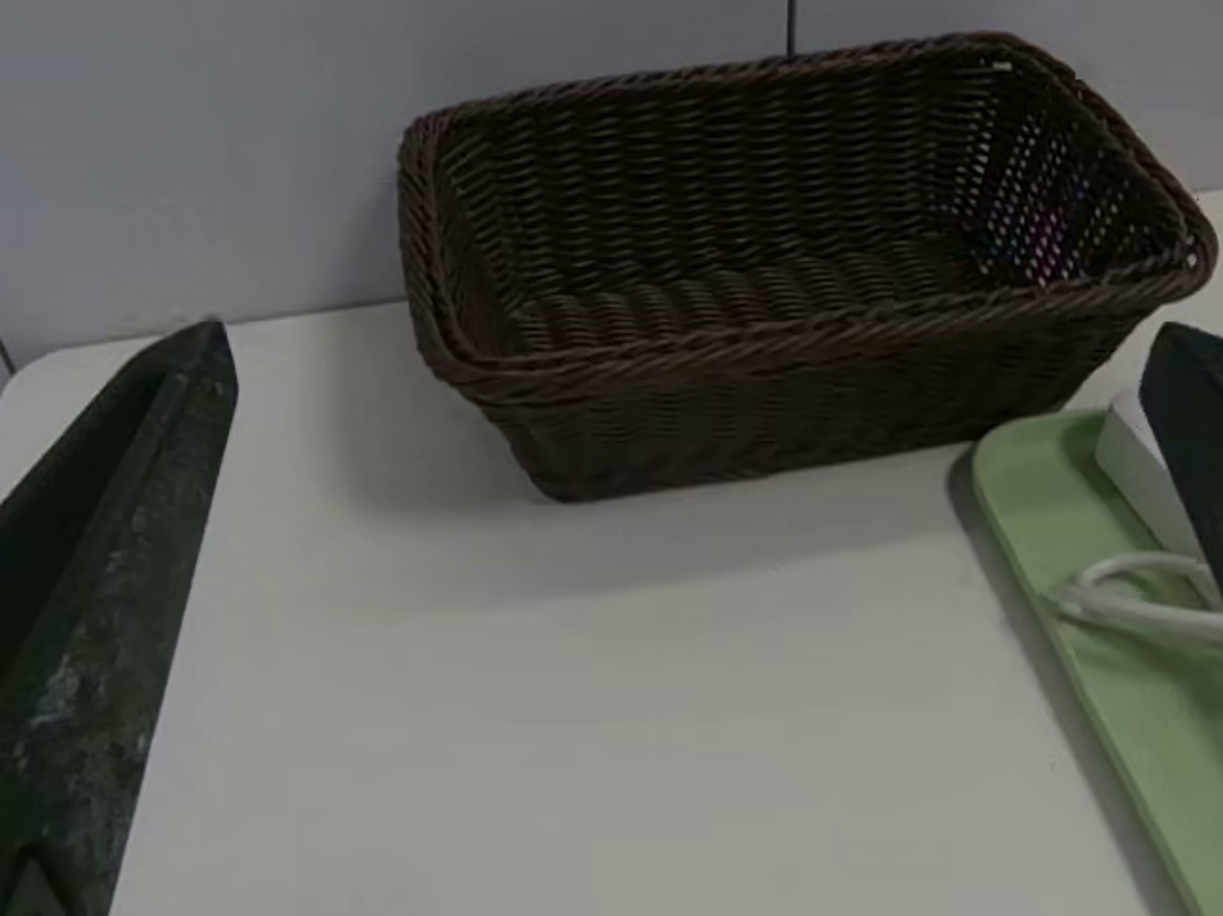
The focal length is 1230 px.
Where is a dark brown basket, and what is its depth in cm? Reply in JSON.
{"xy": [788, 262], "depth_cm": 60.4}
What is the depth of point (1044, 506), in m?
0.48
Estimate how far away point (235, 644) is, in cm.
46.9
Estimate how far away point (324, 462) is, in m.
0.54
